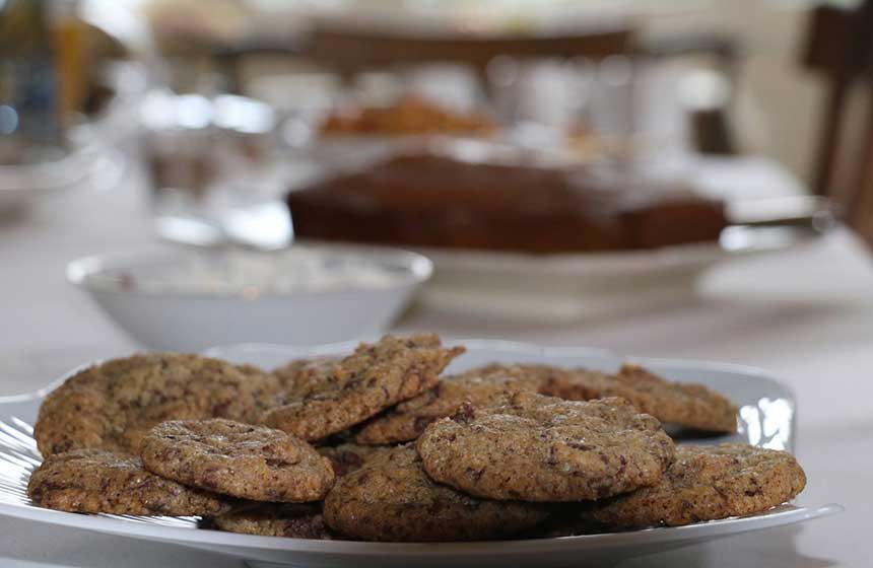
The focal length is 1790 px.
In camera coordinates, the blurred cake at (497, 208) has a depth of 88.3 centimetres.
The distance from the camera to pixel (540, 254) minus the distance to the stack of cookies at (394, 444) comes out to 31.9 centimetres.
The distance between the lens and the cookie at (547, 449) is 49.8 centimetres.
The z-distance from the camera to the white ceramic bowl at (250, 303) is 72.2 centimetres.
